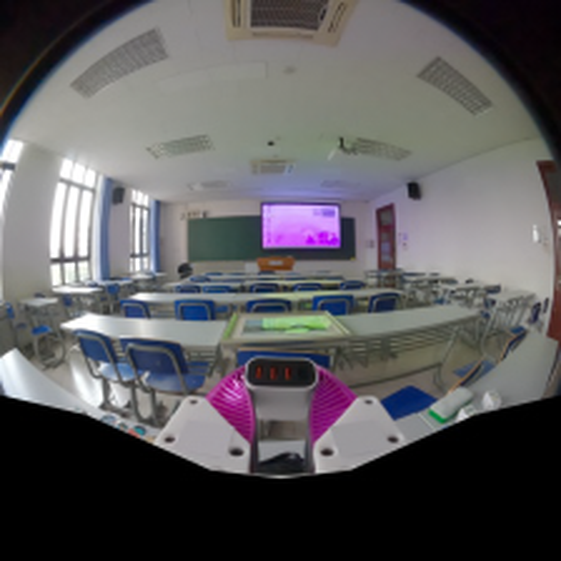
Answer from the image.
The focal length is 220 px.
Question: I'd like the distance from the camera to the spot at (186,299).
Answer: Around 1.88 meters

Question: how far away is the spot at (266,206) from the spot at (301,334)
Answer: Around 6.03 meters

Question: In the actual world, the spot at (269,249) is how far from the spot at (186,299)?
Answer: Around 4.95 meters

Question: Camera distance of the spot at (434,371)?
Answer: Around 1.74 meters

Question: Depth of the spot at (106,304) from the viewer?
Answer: Around 2.84 meters

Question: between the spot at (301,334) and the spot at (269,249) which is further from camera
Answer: The spot at (269,249)

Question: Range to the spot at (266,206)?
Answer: Around 6.49 meters

